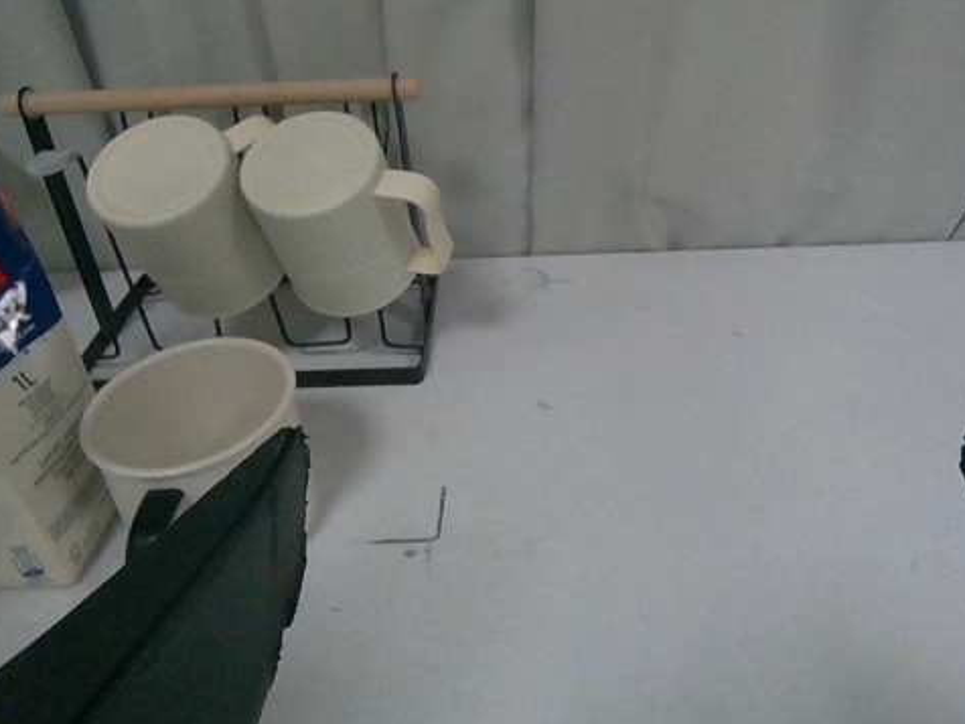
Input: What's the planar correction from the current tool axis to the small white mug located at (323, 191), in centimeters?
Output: left 11.8 cm, then down 10.9 cm
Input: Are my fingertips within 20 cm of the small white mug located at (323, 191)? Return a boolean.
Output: false
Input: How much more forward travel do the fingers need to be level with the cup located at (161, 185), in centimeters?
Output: 29.6 cm
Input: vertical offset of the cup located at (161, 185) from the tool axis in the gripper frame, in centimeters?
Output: down 10.7 cm
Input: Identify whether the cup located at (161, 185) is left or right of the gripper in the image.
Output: left
